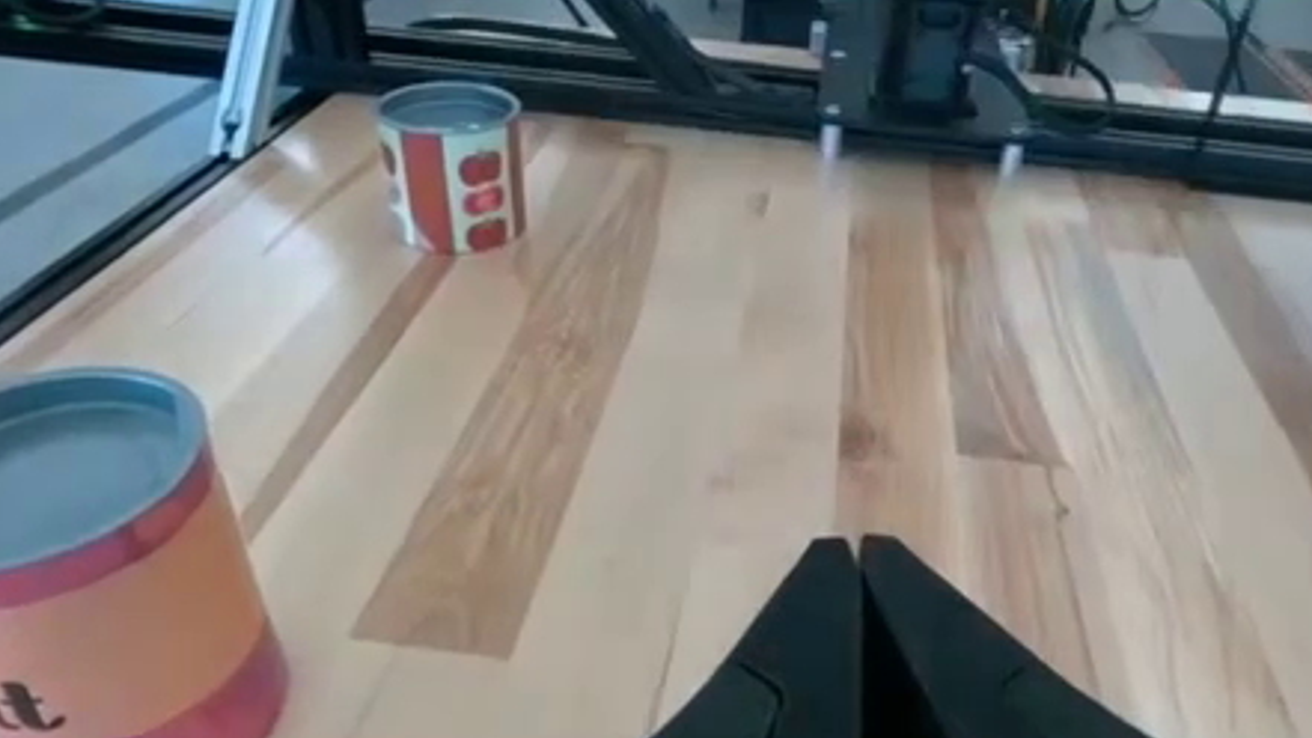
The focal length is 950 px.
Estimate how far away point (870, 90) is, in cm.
56.8
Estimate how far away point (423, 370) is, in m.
0.373
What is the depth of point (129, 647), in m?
0.197
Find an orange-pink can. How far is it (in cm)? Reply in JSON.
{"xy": [52, 596], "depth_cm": 18.0}
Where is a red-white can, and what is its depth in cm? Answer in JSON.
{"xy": [447, 168], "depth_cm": 42.0}
